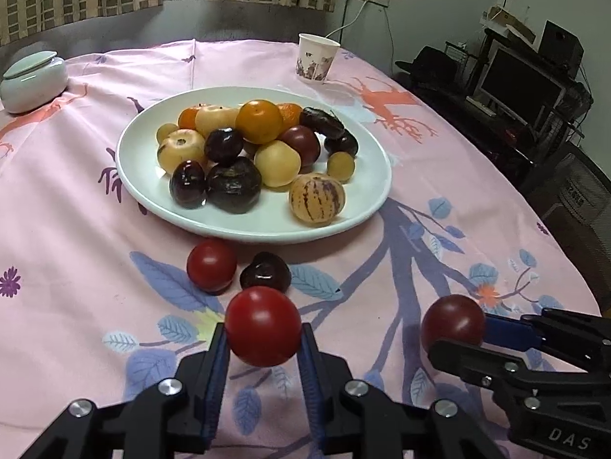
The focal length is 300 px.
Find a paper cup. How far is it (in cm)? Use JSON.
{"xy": [317, 52], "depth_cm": 40.8}
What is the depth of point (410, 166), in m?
0.315
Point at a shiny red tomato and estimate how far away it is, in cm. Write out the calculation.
Pixel: (263, 324)
Endpoints: (262, 286), (262, 366)
Apparent size = 366 − 286 = 80 px
True size ≈ 3.0 cm
Depth = focal length × true size ÷ apparent size = 300 × 3.0 ÷ 80 = 11.2 cm
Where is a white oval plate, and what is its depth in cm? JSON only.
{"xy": [271, 222], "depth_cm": 22.9}
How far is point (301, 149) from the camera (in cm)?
25.5
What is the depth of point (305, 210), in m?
0.211
